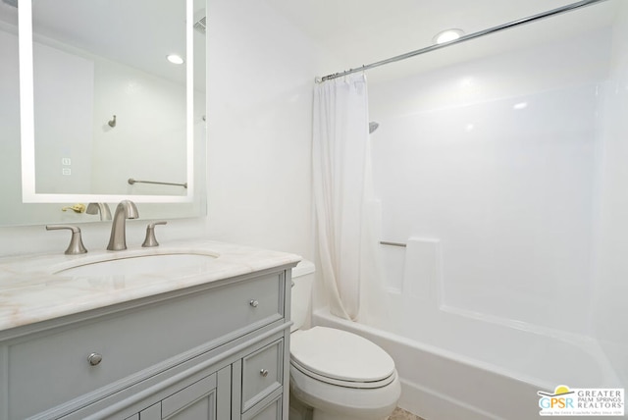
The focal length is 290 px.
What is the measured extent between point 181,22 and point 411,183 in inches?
73.7

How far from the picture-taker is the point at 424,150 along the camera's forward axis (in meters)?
2.29

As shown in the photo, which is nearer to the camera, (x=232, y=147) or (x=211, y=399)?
(x=211, y=399)

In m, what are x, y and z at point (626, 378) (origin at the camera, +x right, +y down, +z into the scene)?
(1.33, 0.72, 1.22)

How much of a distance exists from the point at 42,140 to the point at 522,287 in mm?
2575

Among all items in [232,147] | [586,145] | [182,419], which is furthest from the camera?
[586,145]

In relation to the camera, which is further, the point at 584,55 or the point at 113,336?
the point at 584,55

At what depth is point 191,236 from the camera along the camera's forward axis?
1.31 metres

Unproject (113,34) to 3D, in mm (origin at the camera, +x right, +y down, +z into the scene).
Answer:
(-750, -655, 1067)

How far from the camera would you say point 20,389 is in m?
0.47

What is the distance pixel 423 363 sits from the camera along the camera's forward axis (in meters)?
1.50

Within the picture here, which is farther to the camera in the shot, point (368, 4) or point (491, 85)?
point (491, 85)

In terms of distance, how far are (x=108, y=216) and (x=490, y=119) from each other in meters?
2.33

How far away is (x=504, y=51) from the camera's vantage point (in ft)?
6.54

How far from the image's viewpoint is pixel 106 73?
106 centimetres

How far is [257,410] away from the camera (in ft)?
2.95

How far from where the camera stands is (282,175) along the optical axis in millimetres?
1762

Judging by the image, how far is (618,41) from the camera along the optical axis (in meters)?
1.54

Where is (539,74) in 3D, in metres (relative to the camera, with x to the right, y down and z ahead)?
(1.50, -0.90, 1.90)

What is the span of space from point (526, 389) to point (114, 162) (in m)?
1.93

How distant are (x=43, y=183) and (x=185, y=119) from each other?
0.56 metres

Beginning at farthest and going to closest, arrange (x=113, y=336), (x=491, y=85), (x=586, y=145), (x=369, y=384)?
(x=491, y=85)
(x=586, y=145)
(x=369, y=384)
(x=113, y=336)

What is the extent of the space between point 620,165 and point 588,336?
39.9 inches
